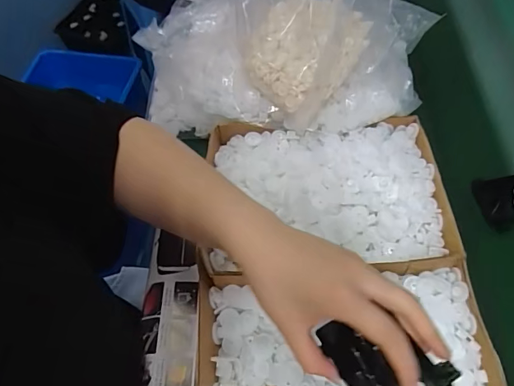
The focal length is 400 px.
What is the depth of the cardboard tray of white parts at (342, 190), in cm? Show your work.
Opposite edges: (208, 160), (431, 153)
Real span ≈ 26.5 cm
Apparent span = √((431 - 208)² + (160 - 153)²) = 223 px
Depth = focal length × real span / apparent span = 400 × 26.5 / 223 = 47.5 cm
